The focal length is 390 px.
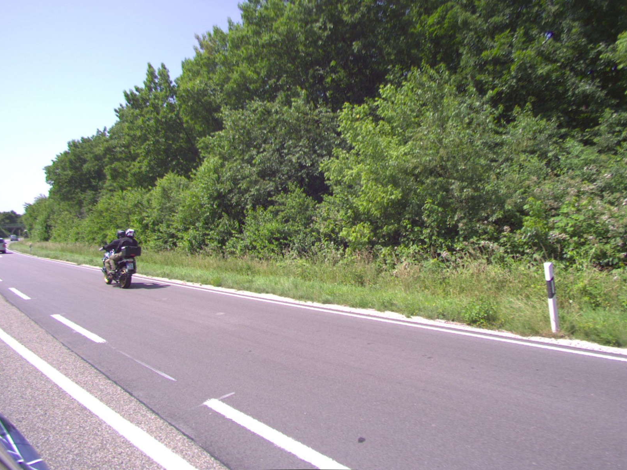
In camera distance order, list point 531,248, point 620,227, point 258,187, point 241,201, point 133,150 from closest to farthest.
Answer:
1. point 620,227
2. point 531,248
3. point 258,187
4. point 241,201
5. point 133,150

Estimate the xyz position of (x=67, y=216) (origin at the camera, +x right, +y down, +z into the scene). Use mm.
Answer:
(-40248, -2976, 63989)

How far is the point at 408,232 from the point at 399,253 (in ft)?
2.38

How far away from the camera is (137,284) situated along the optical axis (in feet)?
34.4

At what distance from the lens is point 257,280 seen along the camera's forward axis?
11.8 metres

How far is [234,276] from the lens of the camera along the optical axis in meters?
13.2

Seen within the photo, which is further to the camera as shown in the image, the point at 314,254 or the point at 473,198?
the point at 314,254

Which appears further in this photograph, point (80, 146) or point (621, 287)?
point (80, 146)

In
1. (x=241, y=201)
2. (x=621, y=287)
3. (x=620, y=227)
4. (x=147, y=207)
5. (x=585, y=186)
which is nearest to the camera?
(x=621, y=287)

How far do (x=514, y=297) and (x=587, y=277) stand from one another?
56.9 inches

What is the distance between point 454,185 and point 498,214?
55.8 inches

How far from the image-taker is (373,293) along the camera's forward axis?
30.9ft

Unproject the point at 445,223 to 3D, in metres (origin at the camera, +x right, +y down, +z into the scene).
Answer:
(3.80, -0.32, 11.25)

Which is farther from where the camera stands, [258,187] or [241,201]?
[241,201]

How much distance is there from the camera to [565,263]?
27.8ft

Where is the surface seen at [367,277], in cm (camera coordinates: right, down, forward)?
(141, 108, 1018)

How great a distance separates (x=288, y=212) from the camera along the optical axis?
19.3 m

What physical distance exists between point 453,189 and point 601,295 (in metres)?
5.37

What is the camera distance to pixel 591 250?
873 centimetres

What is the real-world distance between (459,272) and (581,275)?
126 inches

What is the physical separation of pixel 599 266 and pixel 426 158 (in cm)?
446

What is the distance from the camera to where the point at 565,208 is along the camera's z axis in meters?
9.72

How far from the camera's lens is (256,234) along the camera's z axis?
1804 cm
